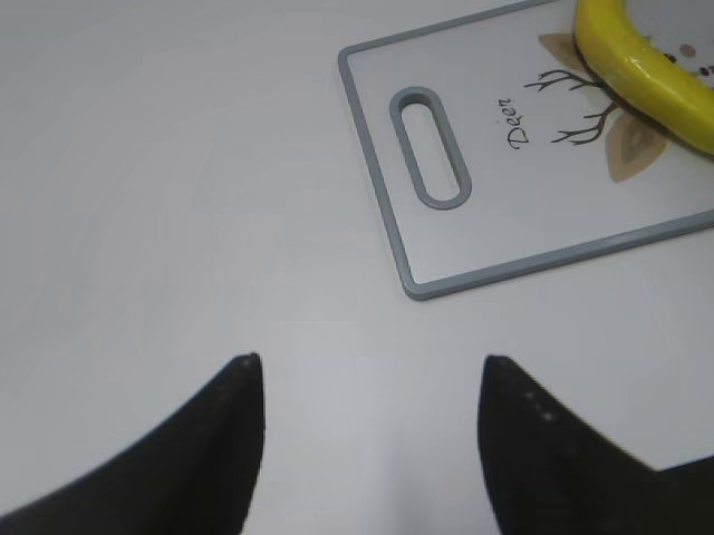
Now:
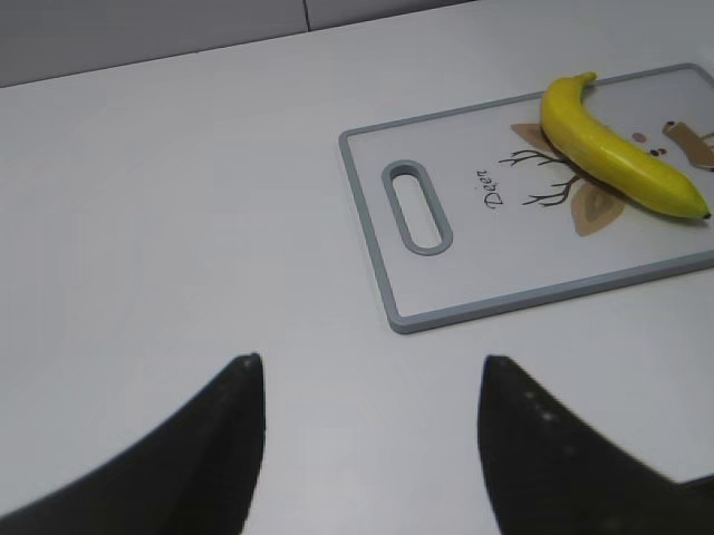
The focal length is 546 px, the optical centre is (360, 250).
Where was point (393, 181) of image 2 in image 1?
[402, 113]
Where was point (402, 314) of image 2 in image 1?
[417, 281]
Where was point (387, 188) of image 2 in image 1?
[396, 124]
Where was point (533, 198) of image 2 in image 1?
[563, 135]
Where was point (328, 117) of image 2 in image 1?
[323, 27]
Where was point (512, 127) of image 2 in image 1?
[540, 39]
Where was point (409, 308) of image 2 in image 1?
[426, 274]
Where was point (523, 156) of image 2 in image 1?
[553, 78]
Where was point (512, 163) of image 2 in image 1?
[540, 88]
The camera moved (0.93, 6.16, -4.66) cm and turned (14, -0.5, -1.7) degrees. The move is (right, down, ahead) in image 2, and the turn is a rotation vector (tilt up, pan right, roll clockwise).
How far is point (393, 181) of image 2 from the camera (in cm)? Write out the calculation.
Same point in image 1: (402, 113)
Lens distortion: small
Corrected for the turn = (402, 113) rotated by (-14, 0.5, 1.7) degrees = (407, 250)
Disparity in y = 250 - 181 = 69 px
Pixels from centre = 250 - 250 = 0 px
Depth = (focal length · move down - pixels from centre · move ahead) / disparity = (546 · 6.16 - 0 · (-4.66)) / 69 = (3363.36 - 0) / 69 = 3363.36 / 69 = 48.7 cm
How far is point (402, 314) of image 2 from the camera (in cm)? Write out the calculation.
Same point in image 1: (417, 281)
Lens distortion: small
Corrected for the turn = (417, 281) rotated by (-14, 0.5, 1.7) degrees = (422, 421)
Disparity in y = 421 - 314 = 107 px
Pixels from centre = 421 - 250 = 171 px
Depth = (focal length · move down - pixels from centre · move ahead) / disparity = (546 · 6.16 - 171 · (-4.66)) / 107 = (3363.36 - (-796.86)) / 107 = 4160.22 / 107 = 38.9 cm
